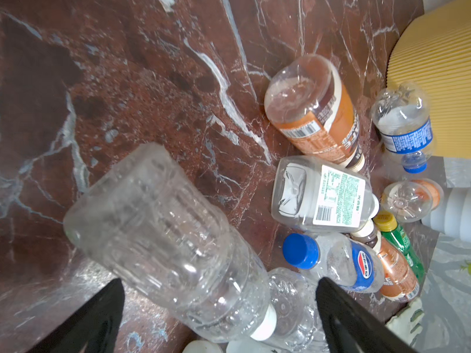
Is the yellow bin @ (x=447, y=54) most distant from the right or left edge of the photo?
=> left
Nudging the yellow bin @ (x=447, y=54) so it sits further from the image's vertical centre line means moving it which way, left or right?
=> right
